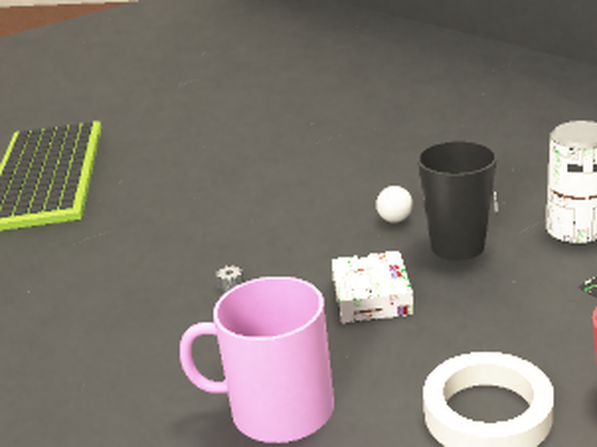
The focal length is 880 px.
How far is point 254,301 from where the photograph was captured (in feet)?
2.512

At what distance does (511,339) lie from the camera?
32.31 inches

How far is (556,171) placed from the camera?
92.6 centimetres

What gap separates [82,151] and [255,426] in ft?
2.189

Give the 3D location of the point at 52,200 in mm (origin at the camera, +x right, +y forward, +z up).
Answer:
(-315, 1145, 29)

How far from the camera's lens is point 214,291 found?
0.948 meters

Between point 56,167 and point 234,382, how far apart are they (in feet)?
2.066

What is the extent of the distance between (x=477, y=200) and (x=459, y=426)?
291 mm

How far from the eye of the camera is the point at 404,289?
2.830 ft

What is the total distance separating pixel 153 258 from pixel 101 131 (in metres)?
0.422

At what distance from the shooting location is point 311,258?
3.240ft

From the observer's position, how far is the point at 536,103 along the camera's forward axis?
1307 millimetres

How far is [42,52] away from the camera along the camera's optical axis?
1774 mm

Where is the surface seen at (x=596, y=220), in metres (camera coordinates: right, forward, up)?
(0.323, 0.936, 0.003)

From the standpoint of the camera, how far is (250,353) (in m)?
0.691

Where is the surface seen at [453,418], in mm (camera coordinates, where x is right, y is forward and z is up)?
(126, 701, -158)
